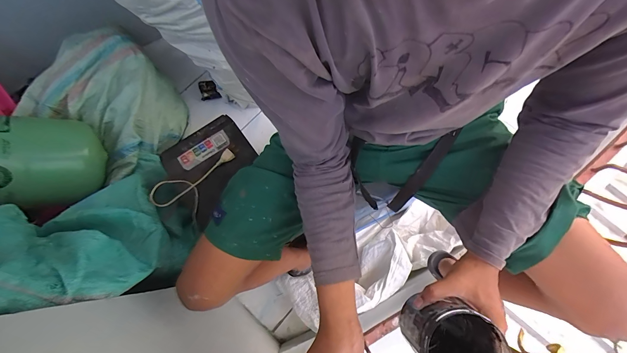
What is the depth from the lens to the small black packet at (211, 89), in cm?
121.1
